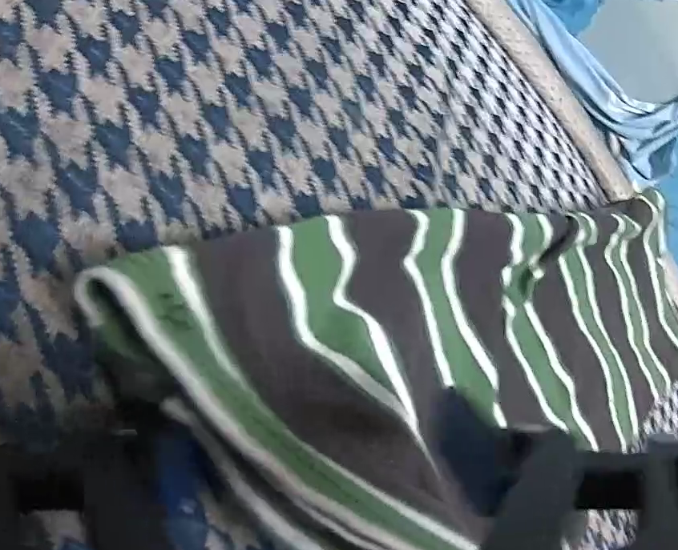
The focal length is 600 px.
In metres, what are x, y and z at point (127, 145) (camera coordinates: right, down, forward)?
(-0.066, -0.040, 0.175)

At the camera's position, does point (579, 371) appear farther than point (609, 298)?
No

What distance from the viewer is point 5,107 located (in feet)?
0.48

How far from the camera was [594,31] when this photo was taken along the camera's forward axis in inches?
18.20

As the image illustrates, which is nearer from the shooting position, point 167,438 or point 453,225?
point 167,438

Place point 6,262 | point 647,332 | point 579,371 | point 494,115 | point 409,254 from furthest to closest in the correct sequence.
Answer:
point 647,332 → point 494,115 → point 579,371 → point 409,254 → point 6,262

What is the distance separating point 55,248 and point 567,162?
410 millimetres

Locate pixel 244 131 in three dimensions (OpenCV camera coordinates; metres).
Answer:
(-0.036, -0.054, 0.218)

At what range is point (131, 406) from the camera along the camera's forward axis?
0.14 m

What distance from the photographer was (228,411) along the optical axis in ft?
0.49

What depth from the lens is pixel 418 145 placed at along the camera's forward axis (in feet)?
0.97

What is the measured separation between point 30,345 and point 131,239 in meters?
0.05

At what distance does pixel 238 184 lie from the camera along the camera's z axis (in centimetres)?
20.6

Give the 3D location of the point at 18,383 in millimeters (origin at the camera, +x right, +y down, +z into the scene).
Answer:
(-76, 26, 125)

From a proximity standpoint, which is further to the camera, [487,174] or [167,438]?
[487,174]

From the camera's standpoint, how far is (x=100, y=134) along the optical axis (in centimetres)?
16.7

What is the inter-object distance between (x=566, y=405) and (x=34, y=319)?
0.902ft

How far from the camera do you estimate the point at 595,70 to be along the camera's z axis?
0.47 m

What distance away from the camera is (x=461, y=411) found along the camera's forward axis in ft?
0.77

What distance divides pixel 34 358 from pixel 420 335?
150 mm

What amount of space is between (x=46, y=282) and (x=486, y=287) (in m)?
0.21

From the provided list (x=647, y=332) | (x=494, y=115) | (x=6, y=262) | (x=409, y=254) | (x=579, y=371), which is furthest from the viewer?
(x=647, y=332)

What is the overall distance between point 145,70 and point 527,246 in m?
0.21
